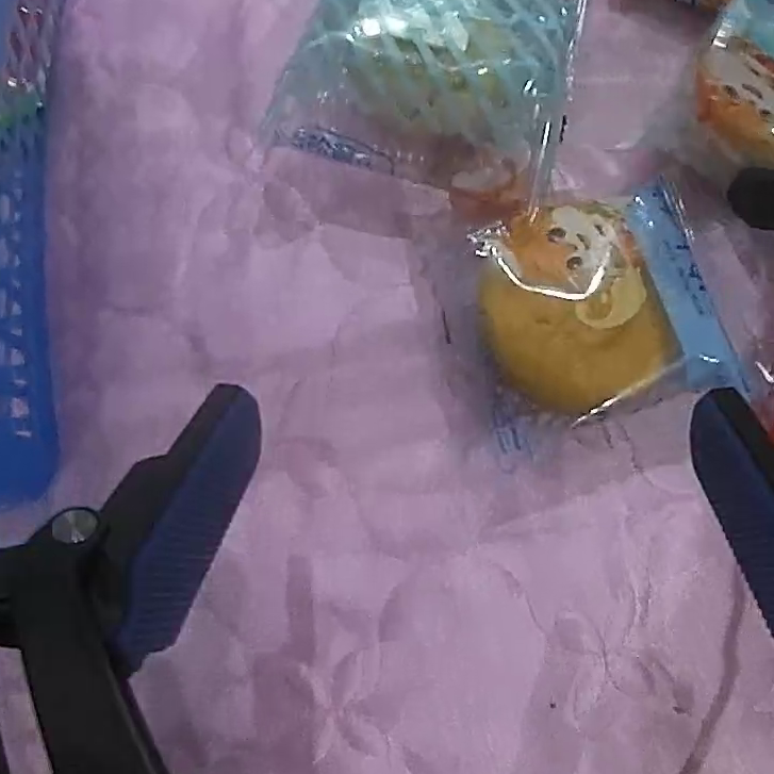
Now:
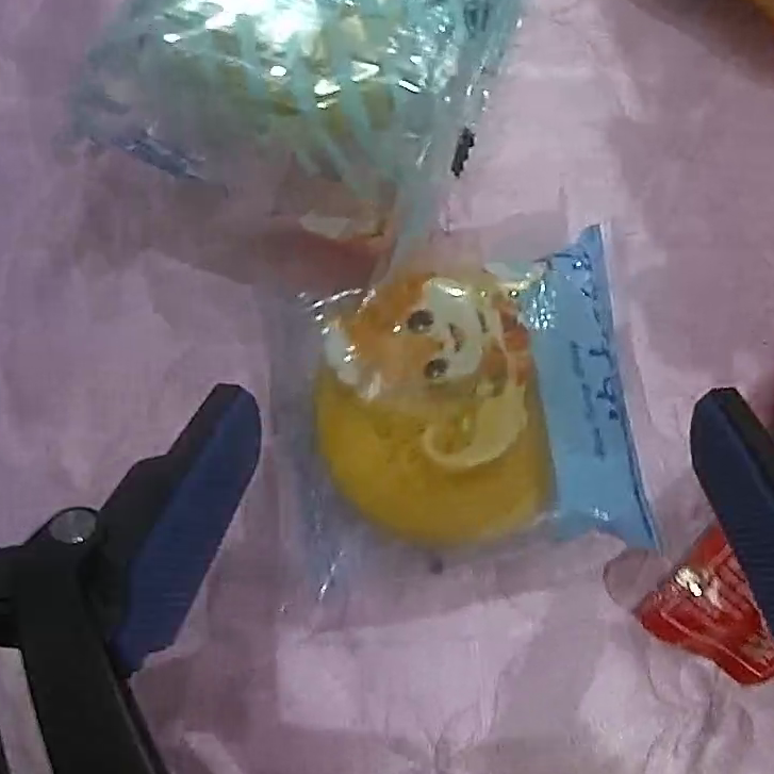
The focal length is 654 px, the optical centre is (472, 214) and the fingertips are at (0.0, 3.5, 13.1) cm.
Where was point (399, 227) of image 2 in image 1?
[527, 178]
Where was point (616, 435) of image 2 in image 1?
[707, 303]
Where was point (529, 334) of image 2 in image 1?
[634, 236]
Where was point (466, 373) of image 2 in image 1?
[597, 263]
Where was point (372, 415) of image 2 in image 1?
[533, 305]
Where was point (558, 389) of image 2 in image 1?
[662, 270]
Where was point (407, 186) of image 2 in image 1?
[532, 148]
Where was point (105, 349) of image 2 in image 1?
[287, 307]
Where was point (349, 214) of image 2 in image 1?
[492, 171]
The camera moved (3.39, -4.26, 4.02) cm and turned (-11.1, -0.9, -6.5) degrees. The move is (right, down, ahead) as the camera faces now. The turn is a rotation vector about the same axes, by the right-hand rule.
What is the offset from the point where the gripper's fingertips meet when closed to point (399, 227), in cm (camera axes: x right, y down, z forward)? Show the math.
Same point in image 1: (527, 178)
Lens distortion: small
With the camera's turn undone = (527, 178) rotated by (11.1, 0.9, 6.5) degrees = (550, 55)
Parallax in y = 55 − 227 = -172 px
Pixels from centre = 55 − 214 = -159 px
Depth = (focal length × move down − pixels from centre × move ahead) / parallax = (654 × (-4.26) − (-159) × 4.02) / (-172) = (-2786.04 − (-639.18)) / (-172) = -2146.86 / (-172) = 12.5 cm
Right of the camera = (x − centre x) × depth / focal length = (399 − 472) × 12.5 / 654 = -1.4 cm
Down from the camera = (y − centre y) × depth / focal length = (227 − 214) × 12.5 / 654 = 0.2 cm
Offset = (right, down, depth) − fingertips = (-1.4, 0.2, 12.5) − (0.0, 3.5, 13.1) = (-1.4, -3.3, -0.6) cm
Would the fingertips close on that exact spot? no
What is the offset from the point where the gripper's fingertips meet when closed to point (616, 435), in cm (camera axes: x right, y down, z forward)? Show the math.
Same point in image 1: (707, 303)
Lens distortion: small
With the camera's turn undone = (707, 303) rotated by (11.1, 0.9, 6.5) degrees = (712, 203)
Parallax in y = 203 − 435 = -232 px
Pixels from centre = 203 − 214 = -11 px
Depth = (focal length × move down − pixels from centre × move ahead) / parallax = (654 × (-4.26) − (-11) × 4.02) / (-232) = (-2786.04 − (-44.22)) / (-232) = -2741.82 / (-232) = 11.8 cm
Right of the camera ≈ 2.8 cm
Down from the camera ≈ 4.3 cm
Offset = (right, down, depth) − fingertips = (2.8, 4.3, 11.8) − (0.0, 3.5, 13.1) = (2.8, 0.8, -1.3) cm
Would the fingertips close on that exact spot? maybe
